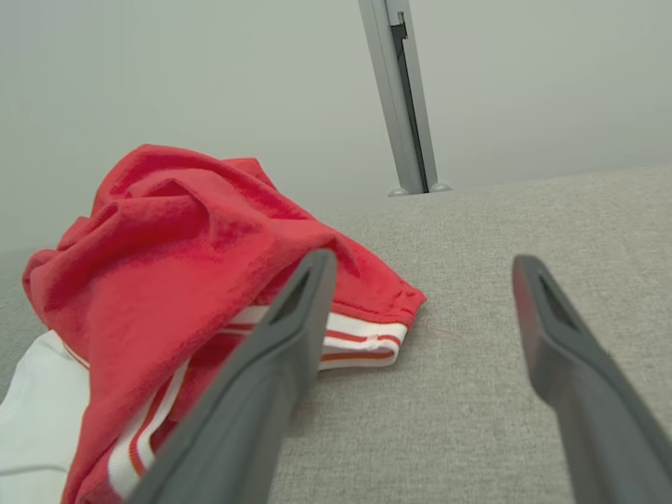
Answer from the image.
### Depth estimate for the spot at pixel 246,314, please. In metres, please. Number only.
0.208

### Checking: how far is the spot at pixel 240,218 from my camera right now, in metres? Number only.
0.213

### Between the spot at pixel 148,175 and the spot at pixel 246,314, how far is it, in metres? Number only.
0.106

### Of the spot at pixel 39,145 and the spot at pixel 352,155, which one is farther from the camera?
spot at pixel 39,145

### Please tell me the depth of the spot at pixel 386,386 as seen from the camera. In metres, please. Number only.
0.226

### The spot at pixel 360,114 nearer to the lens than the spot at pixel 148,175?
No

